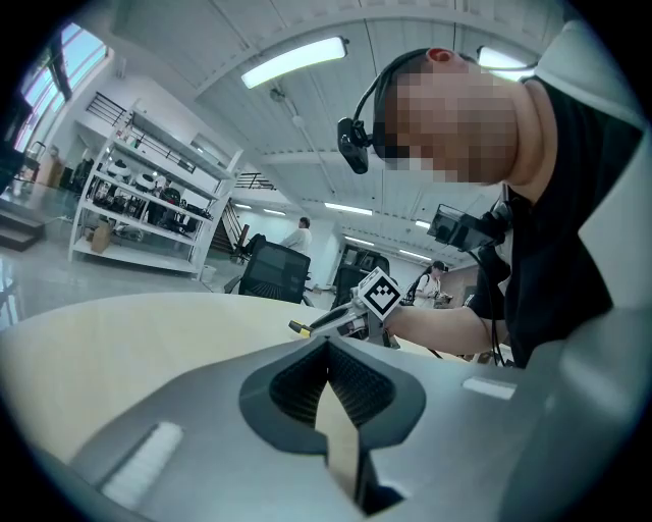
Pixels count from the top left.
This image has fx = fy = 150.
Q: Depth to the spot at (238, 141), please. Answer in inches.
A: 93.4 in
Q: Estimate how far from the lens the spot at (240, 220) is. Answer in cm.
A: 580.3 cm
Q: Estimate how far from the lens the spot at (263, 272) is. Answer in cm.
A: 113.0 cm
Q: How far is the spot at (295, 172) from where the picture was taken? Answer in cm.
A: 339.5 cm
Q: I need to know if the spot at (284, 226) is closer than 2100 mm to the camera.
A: no
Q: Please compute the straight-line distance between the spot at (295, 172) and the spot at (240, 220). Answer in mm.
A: 3712 mm
